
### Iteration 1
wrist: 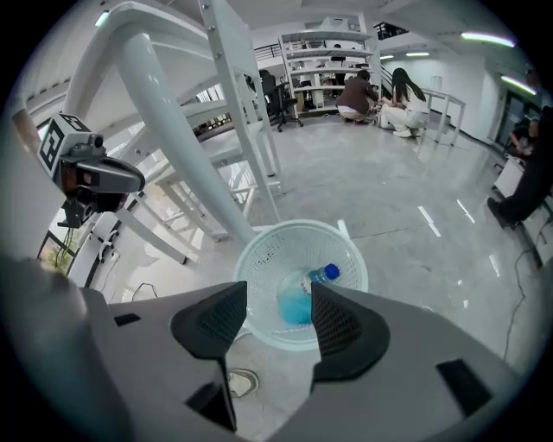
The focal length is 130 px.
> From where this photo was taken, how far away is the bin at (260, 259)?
13.8 in.
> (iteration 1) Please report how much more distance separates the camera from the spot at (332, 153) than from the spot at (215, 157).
30.7 in.

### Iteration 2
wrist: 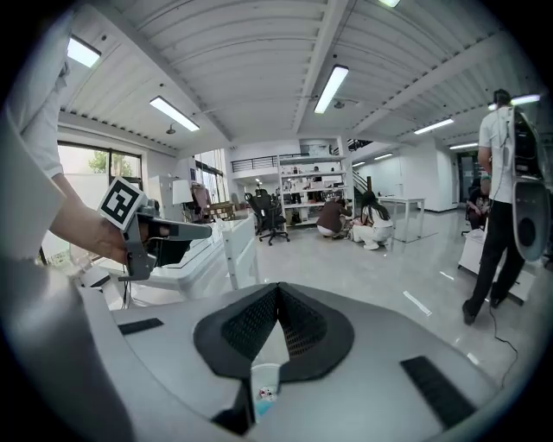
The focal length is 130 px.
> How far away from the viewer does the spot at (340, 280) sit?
49.9 in.

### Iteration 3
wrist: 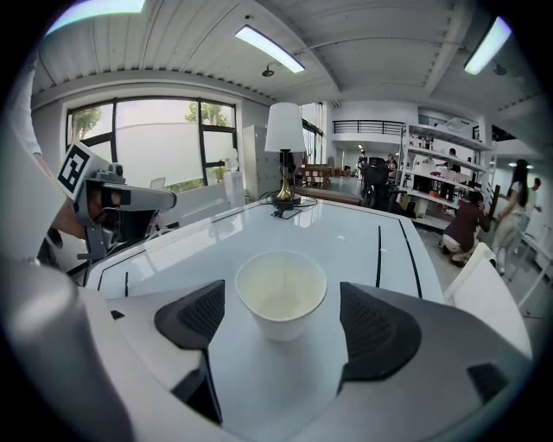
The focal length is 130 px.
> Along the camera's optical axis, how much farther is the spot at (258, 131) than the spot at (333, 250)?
92.8 in.
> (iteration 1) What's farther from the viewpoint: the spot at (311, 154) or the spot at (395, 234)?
The spot at (311, 154).
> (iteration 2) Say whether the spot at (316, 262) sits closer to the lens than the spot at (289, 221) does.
Yep.
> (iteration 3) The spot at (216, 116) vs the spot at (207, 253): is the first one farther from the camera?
Yep.
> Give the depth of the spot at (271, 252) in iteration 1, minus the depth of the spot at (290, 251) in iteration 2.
-71.5 in.
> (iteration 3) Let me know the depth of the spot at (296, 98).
106.0 in.
